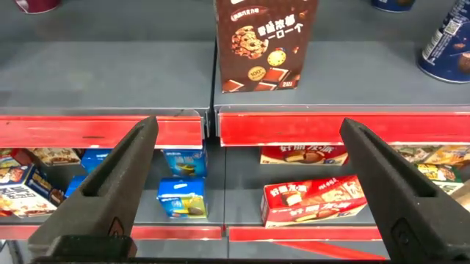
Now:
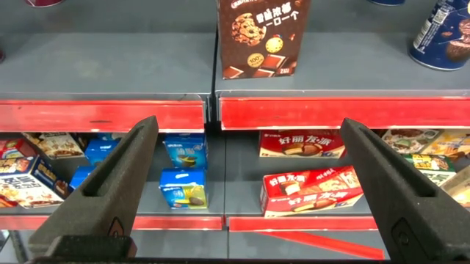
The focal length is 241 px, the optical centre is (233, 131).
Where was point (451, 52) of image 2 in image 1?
[463, 64]
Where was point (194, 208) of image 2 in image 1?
[193, 218]
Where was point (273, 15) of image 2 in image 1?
[276, 27]
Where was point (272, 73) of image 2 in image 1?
[274, 87]
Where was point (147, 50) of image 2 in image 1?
[143, 61]
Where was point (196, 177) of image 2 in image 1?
[195, 187]
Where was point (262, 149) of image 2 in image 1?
[263, 157]
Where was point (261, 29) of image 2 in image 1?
[262, 42]
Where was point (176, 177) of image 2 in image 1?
[174, 187]
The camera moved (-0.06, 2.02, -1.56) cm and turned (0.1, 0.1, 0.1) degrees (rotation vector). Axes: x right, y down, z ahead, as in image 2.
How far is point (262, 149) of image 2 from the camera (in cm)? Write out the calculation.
Match in image 1: (263, 157)
Lens distortion: small
Without the rotation = (263, 157) rotated by (-0.1, -0.1, -0.1) degrees = (263, 157)
Shift in y = 157 - 149 = 8 px, too small to triangulate
Depth by eye: about 70.9 cm
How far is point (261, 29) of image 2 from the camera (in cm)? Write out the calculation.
Match in image 1: (262, 42)
Lens distortion: small
Without the rotation = (262, 42) rotated by (-0.1, -0.1, -0.1) degrees = (261, 42)
Shift in y = 42 - 29 = 13 px
Pixels from centre = 42 - 131 = -89 px
Depth = (focal length * move down - pixels from centre * move ahead) / shift = (241 * 2.02 - (-89) * (-1.56)) / 13 = (486.82 - 138.84) / 13 = 347.98 / 13 = 26.8 cm
